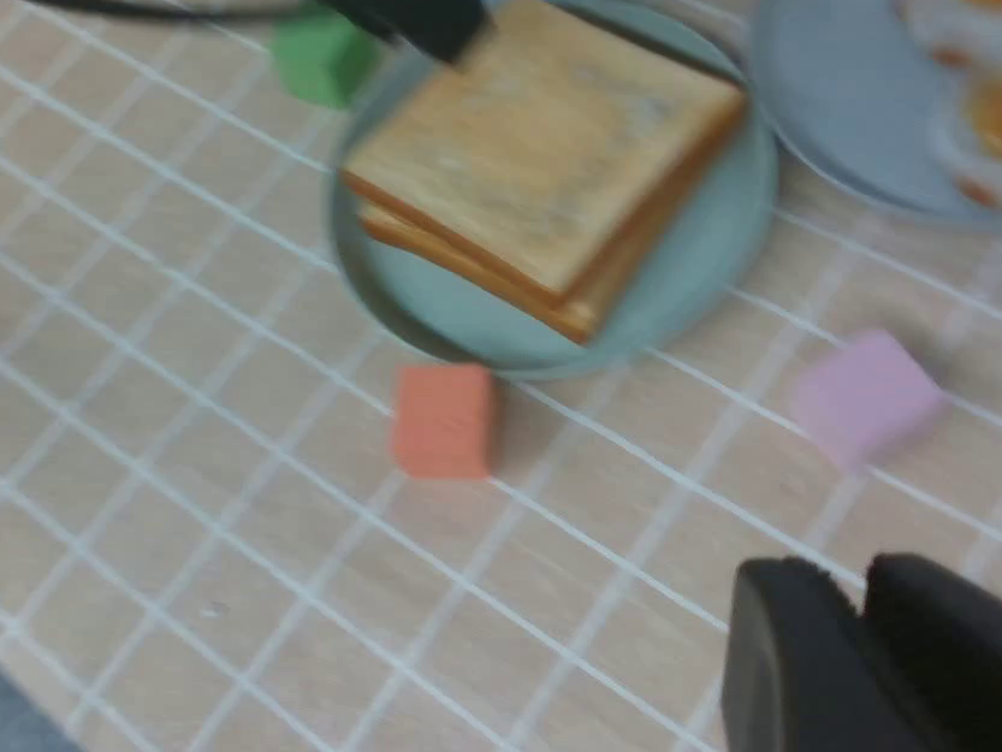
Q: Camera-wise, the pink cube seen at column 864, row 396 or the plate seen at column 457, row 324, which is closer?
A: the pink cube
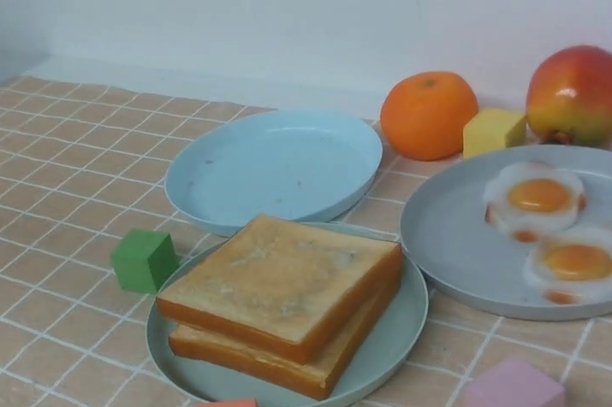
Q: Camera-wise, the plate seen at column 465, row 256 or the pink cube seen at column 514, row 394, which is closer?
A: the pink cube
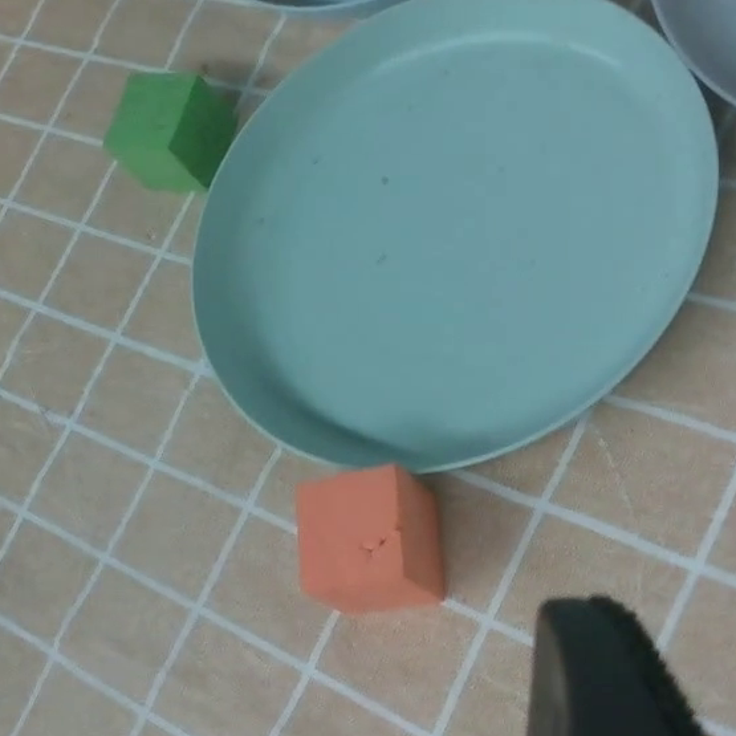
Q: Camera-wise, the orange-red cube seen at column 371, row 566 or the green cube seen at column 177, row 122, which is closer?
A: the orange-red cube
